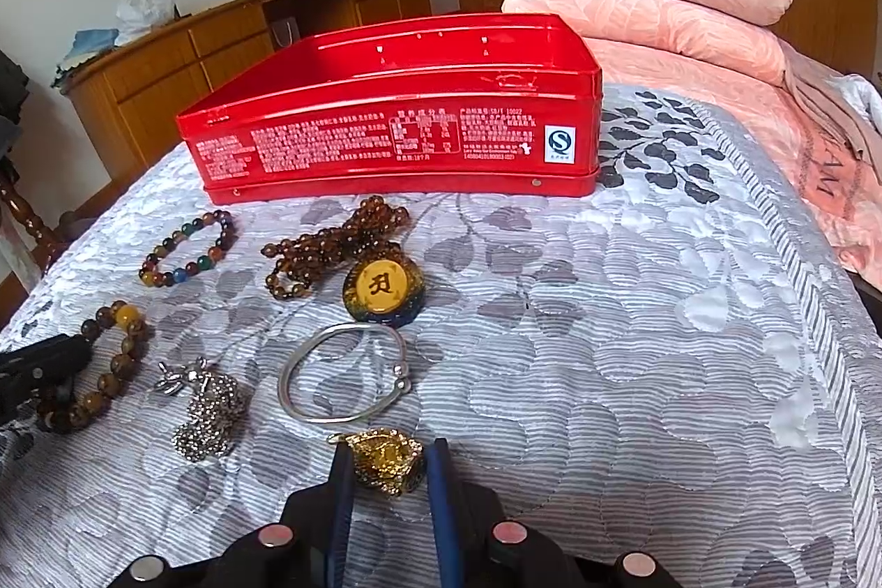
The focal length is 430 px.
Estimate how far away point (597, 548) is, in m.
0.098
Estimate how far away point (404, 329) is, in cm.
16.3
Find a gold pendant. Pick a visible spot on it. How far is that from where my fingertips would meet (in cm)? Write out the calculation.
Where the fingertips would meet: pixel (394, 462), depth ≈ 12.9 cm
Gold pendant: pixel (388, 458), depth ≈ 12.2 cm
Ahead = object depth − fingertip depth = 12.2 − 12.9 = -0.7 cm
Right of the fingertips ≈ -0.2 cm
Down from the fingertips ≈ -0.3 cm
Distance = √(ahead² + right² + down²) = √((-0.7)² + (-0.2)² + (-0.3)²) = 0.8 cm
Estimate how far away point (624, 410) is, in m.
0.122
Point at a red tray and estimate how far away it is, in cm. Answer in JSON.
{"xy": [485, 102], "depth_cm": 17.4}
